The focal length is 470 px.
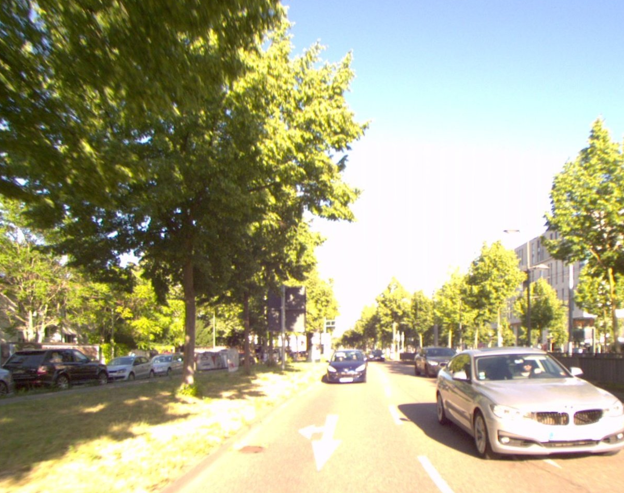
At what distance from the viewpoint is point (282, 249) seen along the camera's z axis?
52.3ft

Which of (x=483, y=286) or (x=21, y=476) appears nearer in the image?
(x=21, y=476)

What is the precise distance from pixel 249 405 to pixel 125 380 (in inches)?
509

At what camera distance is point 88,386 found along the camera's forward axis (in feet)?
61.8

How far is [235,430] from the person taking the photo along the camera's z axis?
867 cm

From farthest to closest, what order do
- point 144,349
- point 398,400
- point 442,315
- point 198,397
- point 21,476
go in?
point 144,349, point 442,315, point 398,400, point 198,397, point 21,476

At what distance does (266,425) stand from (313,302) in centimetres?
2982

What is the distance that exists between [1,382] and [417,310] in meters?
33.4

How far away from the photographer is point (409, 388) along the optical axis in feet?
56.6

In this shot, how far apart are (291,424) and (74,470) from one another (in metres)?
5.50

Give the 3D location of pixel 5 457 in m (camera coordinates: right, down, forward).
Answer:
(-4.38, 2.99, 6.48)

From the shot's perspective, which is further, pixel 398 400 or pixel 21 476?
pixel 398 400

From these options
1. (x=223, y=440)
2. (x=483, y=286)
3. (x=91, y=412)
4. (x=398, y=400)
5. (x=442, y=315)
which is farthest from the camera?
(x=442, y=315)

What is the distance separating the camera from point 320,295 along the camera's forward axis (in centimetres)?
4267

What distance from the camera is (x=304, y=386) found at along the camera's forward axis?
1814cm

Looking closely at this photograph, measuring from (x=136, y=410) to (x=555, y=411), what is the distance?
9.32 m

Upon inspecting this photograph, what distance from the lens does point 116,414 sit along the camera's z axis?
1062cm

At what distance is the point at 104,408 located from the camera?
1140cm

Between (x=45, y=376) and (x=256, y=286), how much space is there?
10896 mm

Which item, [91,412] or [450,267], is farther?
[450,267]

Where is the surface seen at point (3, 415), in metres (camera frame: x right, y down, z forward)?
(-6.50, 3.56, 9.77)

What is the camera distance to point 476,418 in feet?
21.5

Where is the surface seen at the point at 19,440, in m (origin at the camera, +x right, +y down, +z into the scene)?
(-4.94, 3.25, 7.71)
